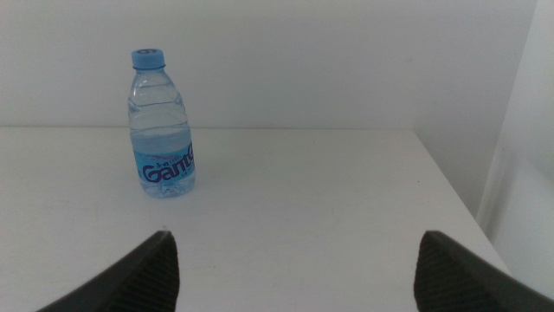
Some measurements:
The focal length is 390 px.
Input: need to line the fingers up with the bottle near (158,121), which way, left or right?
A) right B) left
Output: B
Input: The bottle near (158,121): still ahead of the fingertips after they advance 20 centimeters in the direction they face?
A) No B) Yes
Output: B
